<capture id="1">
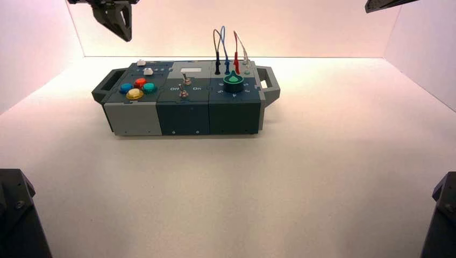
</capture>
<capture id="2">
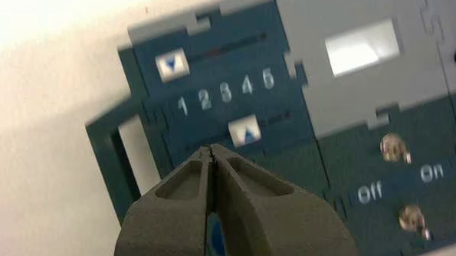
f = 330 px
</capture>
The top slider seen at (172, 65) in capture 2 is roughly 0.020 m across.
